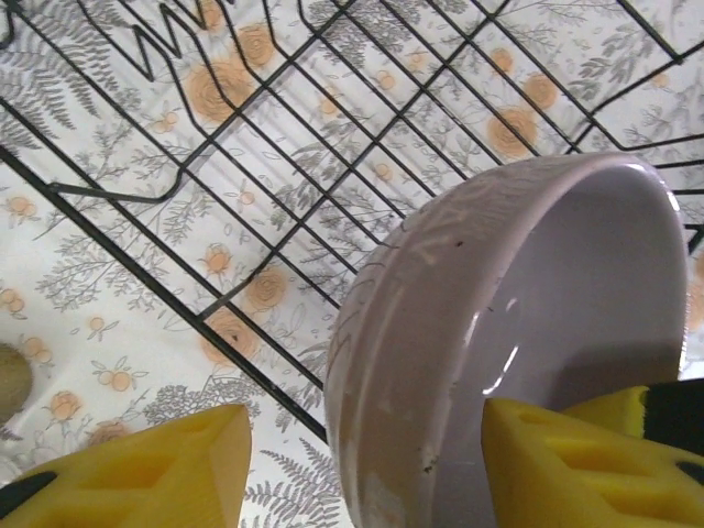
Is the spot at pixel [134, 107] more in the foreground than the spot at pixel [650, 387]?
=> no
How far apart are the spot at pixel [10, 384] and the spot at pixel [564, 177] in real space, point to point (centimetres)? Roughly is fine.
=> Roughly 31 centimetres.
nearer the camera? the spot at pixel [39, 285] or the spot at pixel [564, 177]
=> That's the spot at pixel [564, 177].
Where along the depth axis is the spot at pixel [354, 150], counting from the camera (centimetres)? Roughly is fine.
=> 31 centimetres from the camera.
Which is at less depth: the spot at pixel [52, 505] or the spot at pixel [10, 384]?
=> The spot at pixel [52, 505] is the nearer one.
